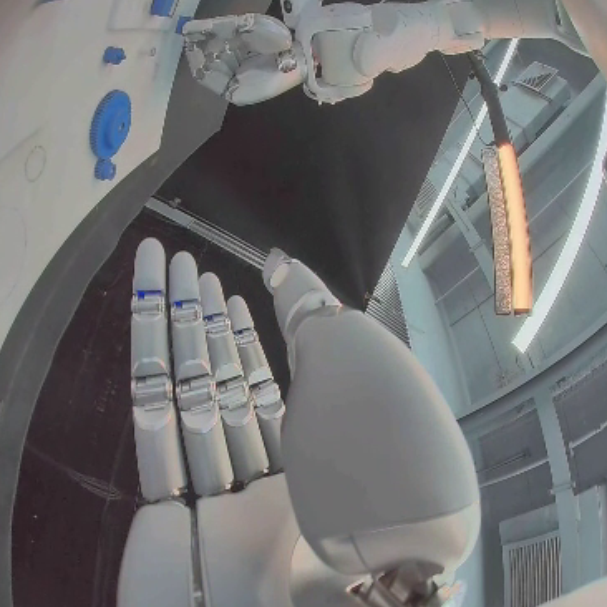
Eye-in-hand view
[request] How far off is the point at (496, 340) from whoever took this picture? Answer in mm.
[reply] I'd estimate 1914 millimetres.
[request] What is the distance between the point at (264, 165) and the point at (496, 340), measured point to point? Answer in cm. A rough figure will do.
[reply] Approximately 264 centimetres.
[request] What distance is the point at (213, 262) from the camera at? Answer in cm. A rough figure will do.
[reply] The depth is 93 centimetres.
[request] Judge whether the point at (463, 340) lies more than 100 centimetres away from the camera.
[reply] Yes
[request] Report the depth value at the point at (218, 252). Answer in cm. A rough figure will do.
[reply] Its depth is about 94 centimetres.
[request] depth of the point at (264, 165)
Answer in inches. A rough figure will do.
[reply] It's 40 inches away.
